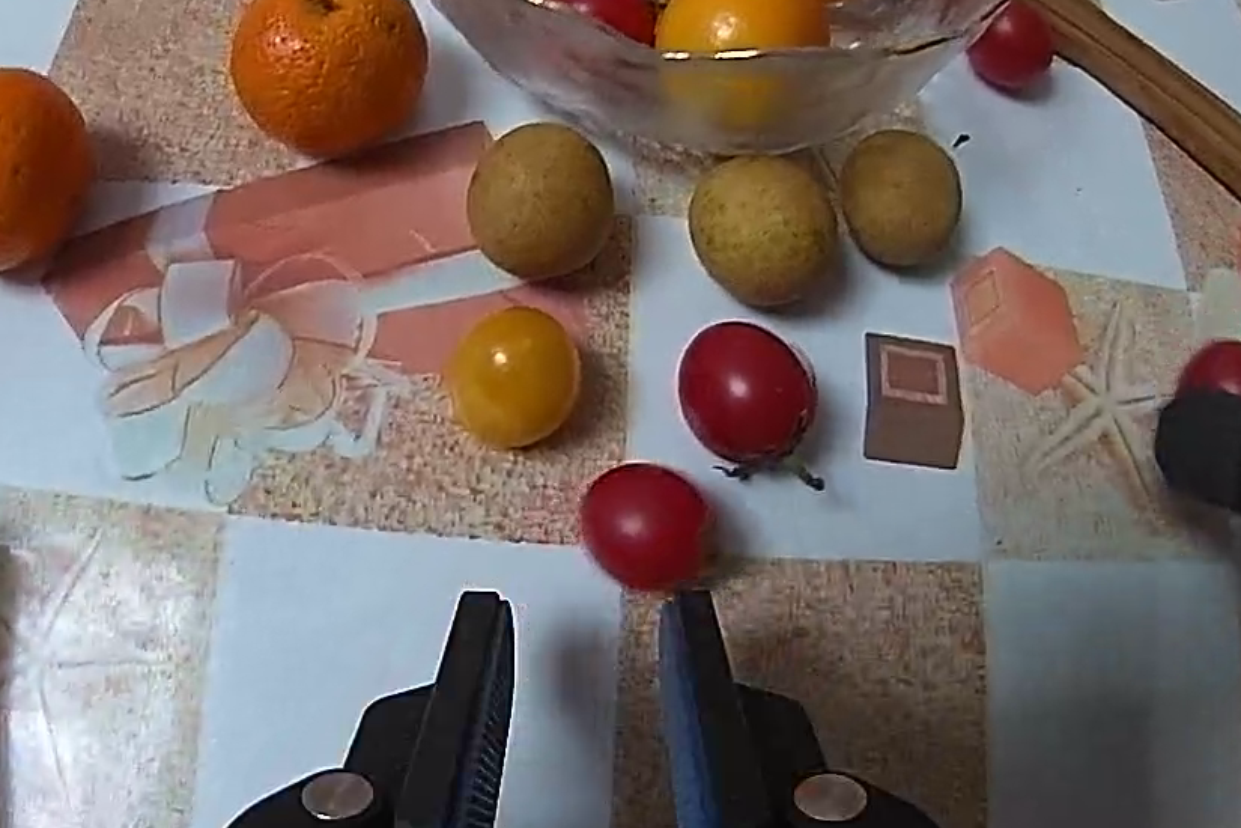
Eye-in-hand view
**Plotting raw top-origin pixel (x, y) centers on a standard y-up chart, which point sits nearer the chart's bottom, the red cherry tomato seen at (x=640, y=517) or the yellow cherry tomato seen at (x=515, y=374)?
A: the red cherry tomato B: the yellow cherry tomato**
B

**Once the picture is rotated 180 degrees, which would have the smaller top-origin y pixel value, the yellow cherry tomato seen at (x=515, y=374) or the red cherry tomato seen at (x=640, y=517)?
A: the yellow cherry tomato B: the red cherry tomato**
B

